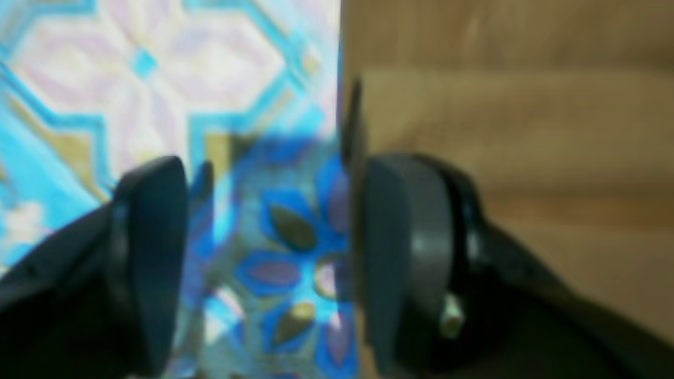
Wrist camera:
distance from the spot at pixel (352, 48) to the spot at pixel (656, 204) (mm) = 95
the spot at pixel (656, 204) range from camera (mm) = 150
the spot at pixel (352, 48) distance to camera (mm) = 155
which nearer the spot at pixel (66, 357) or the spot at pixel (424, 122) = spot at pixel (66, 357)
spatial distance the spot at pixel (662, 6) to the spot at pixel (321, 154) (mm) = 100
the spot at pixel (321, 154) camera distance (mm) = 160
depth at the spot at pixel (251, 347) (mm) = 169
